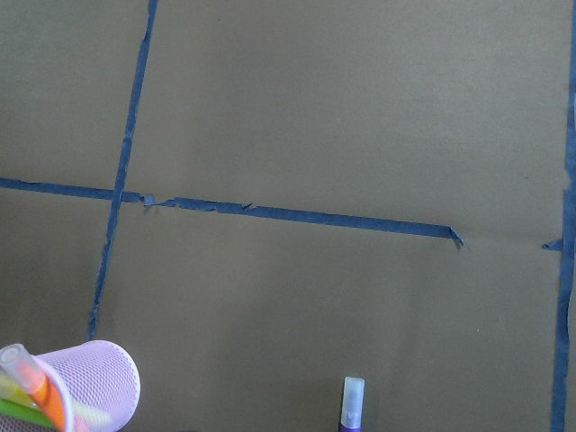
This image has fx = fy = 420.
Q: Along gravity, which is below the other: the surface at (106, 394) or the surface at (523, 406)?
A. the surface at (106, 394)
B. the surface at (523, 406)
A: B
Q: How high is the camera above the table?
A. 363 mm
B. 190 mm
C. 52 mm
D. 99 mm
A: A
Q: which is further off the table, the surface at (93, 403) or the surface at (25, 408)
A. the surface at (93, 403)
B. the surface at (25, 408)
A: B
